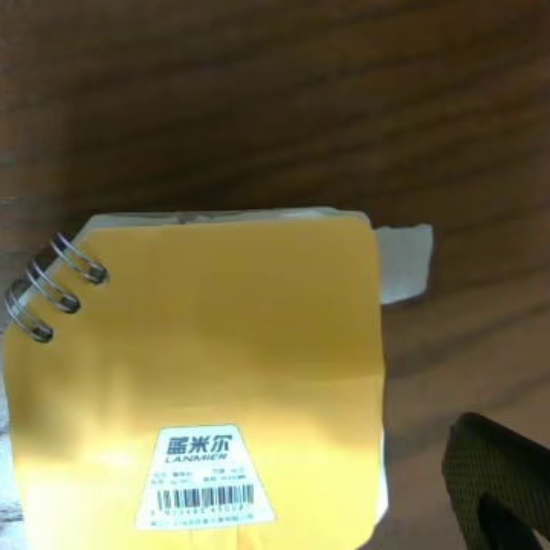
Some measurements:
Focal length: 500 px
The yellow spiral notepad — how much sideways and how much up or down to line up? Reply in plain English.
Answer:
About 2 mm to the left and 15 mm up.
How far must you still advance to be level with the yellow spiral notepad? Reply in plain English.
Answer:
Estimated 9 mm.
